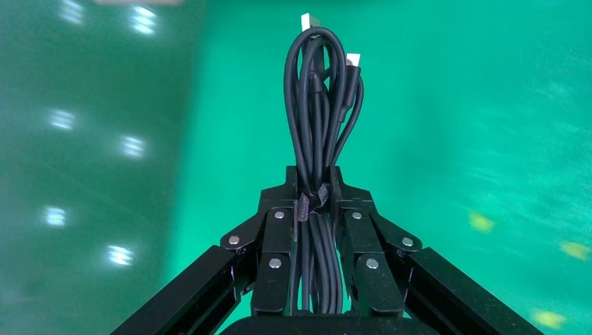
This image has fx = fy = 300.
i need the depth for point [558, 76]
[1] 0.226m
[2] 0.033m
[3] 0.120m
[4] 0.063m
1
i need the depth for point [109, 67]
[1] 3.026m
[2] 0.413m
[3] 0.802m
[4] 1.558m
2
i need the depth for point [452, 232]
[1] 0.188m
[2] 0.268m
2
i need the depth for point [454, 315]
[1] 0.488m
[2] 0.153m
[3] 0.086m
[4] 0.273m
3
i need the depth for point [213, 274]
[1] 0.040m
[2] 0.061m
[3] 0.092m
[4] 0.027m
3
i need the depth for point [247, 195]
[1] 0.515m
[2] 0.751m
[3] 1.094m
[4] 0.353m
4
